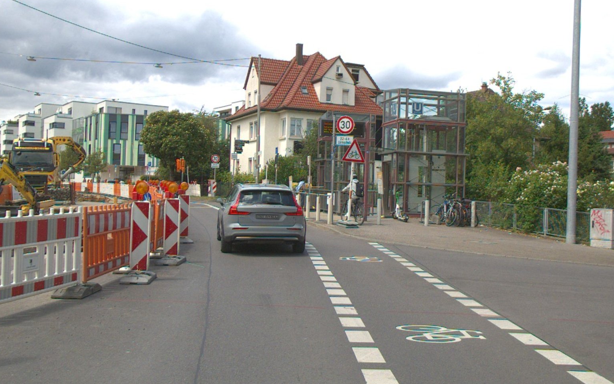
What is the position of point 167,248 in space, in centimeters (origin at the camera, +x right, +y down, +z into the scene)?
(-261, 100, 1202)

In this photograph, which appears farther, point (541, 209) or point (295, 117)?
point (295, 117)

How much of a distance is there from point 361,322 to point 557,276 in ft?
20.5

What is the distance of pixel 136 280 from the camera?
31.4 ft

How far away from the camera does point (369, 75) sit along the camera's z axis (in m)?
61.9

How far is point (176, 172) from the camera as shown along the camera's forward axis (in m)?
66.1

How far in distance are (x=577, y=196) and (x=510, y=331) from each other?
45.7 ft

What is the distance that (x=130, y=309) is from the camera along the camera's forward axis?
7.65 meters

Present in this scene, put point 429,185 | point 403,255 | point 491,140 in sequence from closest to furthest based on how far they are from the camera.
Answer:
point 403,255 → point 429,185 → point 491,140

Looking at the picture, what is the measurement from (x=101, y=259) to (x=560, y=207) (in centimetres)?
1579

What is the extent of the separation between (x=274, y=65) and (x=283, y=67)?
816 millimetres

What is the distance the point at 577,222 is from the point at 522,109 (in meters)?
20.3

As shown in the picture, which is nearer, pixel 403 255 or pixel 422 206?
pixel 403 255

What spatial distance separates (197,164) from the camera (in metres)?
59.8

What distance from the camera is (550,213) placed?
20.5 metres

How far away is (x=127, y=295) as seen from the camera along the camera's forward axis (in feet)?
28.8

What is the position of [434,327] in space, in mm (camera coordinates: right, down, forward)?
(1389, 1405, 7038)

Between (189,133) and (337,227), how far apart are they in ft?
121

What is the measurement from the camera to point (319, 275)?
1094 cm

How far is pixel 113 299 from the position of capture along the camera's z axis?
827 cm

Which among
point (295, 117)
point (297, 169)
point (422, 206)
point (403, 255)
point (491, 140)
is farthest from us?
point (295, 117)

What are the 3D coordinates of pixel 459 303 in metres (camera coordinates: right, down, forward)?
(2.04, 1.42, 8.65)

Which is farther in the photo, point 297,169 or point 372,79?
point 372,79
